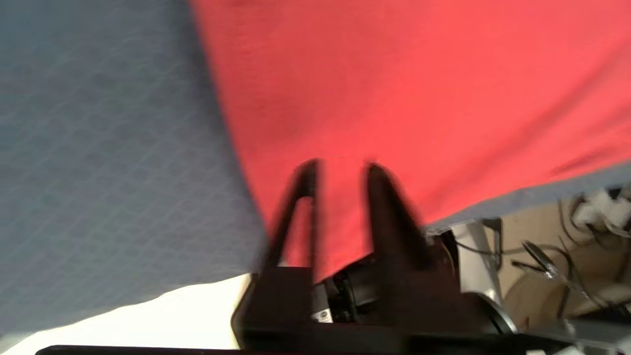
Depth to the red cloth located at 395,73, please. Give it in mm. around 147 mm
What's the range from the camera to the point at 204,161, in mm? around 134 mm
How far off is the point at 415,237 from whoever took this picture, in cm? around 8.9 cm
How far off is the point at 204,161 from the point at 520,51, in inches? around 6.5 in
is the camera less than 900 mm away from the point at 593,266 no
